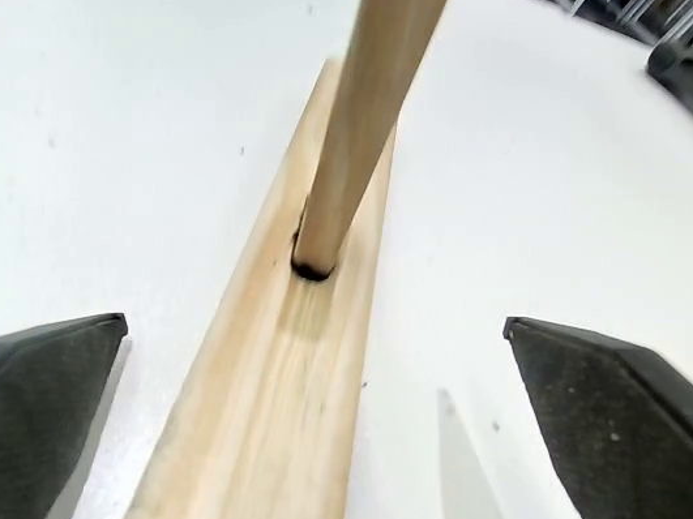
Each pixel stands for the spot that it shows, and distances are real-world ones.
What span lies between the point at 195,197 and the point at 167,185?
1.1 centimetres

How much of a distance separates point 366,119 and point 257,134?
0.12m

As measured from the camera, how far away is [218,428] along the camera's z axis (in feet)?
0.24

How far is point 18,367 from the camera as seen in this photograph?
0.198 feet

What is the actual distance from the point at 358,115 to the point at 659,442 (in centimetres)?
6.7

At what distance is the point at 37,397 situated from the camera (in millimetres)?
64

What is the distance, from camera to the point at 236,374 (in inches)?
3.13

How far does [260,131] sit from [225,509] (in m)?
0.16

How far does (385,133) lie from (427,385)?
89 millimetres

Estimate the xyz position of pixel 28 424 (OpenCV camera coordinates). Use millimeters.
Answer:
(-54, 28, 61)

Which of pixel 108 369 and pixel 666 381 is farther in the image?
pixel 108 369

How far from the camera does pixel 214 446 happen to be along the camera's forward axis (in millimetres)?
70

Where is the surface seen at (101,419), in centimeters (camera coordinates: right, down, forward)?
(-6.1, 4.0, 9.1)

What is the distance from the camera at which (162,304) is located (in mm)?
115

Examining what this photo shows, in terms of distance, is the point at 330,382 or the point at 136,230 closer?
the point at 330,382

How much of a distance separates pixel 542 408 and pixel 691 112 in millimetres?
509

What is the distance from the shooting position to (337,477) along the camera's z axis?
0.07 m

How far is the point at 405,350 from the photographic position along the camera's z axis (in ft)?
0.45

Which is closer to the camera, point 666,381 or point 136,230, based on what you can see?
point 666,381

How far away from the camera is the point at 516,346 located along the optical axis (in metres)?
0.10

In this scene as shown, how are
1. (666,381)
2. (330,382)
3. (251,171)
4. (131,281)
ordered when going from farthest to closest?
(251,171) → (131,281) → (330,382) → (666,381)

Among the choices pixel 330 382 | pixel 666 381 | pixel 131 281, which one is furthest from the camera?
pixel 131 281

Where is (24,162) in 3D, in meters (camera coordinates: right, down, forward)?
(-0.108, -0.033, 0.129)
